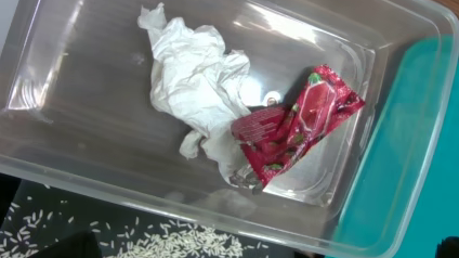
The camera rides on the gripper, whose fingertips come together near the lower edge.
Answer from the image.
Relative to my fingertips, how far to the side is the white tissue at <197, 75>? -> 5.4 cm left
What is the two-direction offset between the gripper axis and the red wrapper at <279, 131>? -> 0.8 cm right, 5.9 cm down
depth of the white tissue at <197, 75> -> About 26.1 cm
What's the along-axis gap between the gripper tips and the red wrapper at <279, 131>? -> About 18.6 cm
